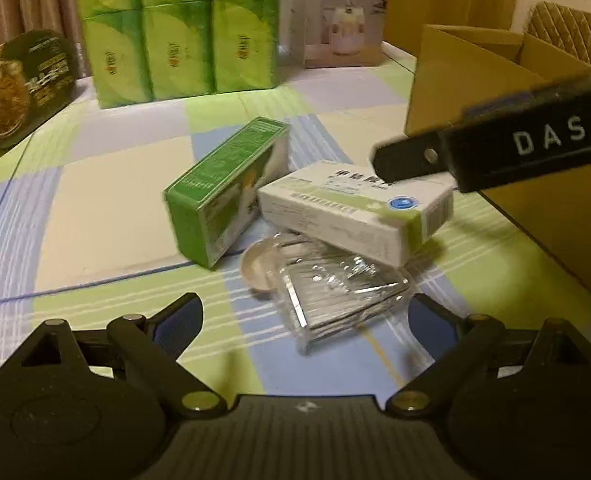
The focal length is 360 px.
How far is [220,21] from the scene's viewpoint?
36.2 cm

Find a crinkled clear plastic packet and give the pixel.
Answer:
(341, 295)

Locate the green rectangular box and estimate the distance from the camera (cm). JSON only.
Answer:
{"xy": [227, 189], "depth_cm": 22.2}

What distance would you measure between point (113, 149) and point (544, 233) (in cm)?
42.1

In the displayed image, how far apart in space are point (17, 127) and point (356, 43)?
50.2cm

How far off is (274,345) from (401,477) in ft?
0.533

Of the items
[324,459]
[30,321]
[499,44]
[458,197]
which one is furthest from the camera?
[499,44]

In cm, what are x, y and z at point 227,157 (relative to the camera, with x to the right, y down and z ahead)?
(-4.6, -5.5, 23.5)

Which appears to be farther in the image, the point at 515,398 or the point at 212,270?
the point at 212,270

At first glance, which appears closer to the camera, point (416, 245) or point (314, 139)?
point (416, 245)

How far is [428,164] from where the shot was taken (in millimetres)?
133

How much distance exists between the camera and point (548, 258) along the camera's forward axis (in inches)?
9.84

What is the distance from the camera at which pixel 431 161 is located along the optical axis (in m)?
0.132

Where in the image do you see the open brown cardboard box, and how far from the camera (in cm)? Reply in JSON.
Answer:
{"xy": [481, 71], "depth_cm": 24.8}

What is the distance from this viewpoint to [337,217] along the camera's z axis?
20.5 cm

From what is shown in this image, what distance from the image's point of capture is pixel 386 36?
2.131 feet

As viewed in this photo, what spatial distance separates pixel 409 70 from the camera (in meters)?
0.531

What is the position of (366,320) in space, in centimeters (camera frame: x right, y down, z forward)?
(4.3, 5.0, 21.5)

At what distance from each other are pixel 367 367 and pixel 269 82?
0.377 meters

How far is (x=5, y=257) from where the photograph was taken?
229mm
